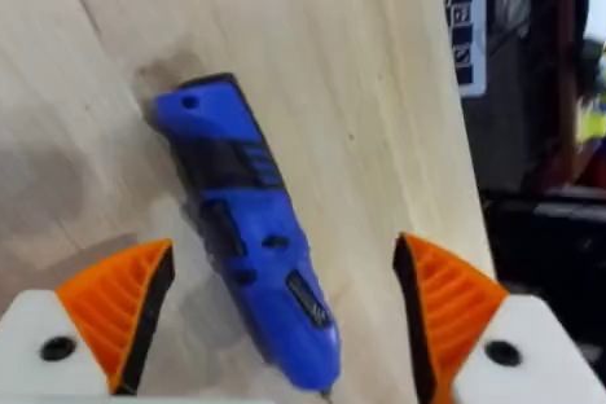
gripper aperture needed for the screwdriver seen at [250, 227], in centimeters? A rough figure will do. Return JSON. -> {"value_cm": 5}
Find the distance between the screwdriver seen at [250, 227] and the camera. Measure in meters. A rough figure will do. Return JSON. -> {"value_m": 0.24}
